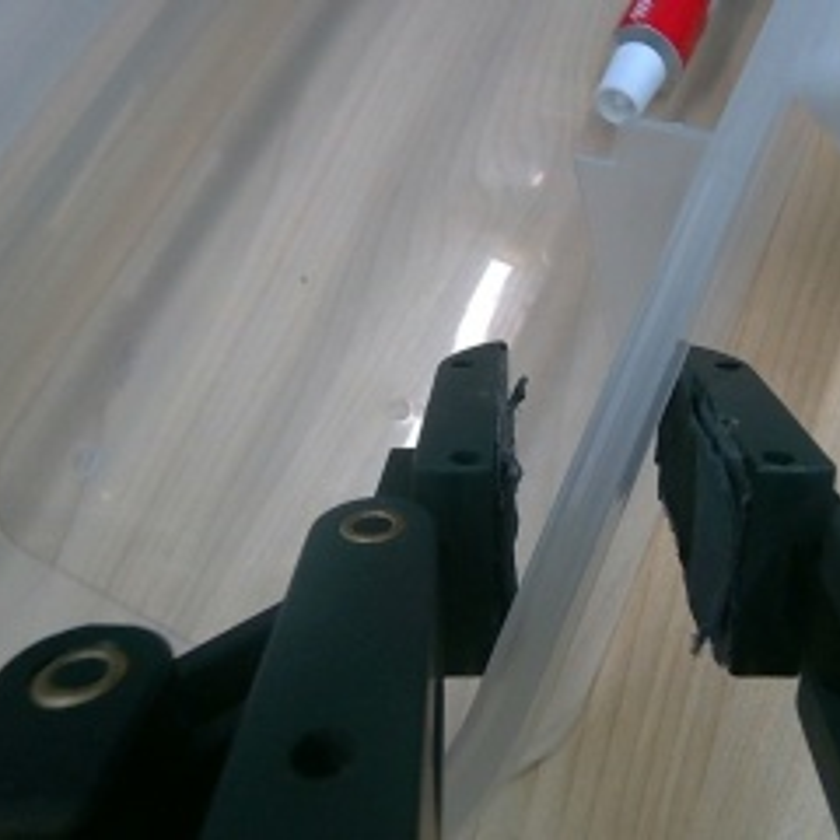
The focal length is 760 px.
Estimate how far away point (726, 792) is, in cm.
15.0
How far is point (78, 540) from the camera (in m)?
0.197
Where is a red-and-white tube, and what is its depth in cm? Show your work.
Location: (638, 64)
Edge pixels: (616, 39), (682, 72)
Size in pixels = √((682 - 616)² + (72 - 39)²) = 74 px
Actual size ≈ 1.9 cm
Distance = focal length × actual size / size in pixels = 760 × 1.9 / 74 = 19.5 cm
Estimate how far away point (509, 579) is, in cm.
8.6
